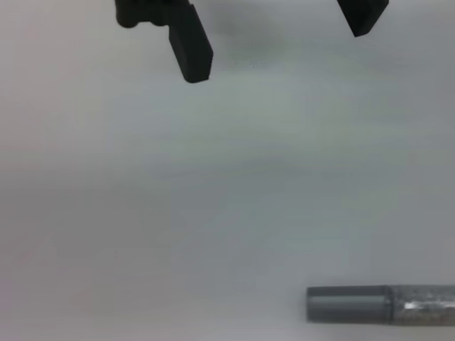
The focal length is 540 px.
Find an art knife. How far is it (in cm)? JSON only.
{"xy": [444, 305], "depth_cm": 20.5}
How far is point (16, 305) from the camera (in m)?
0.22
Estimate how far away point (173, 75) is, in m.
0.27
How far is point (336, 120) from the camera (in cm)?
25.6
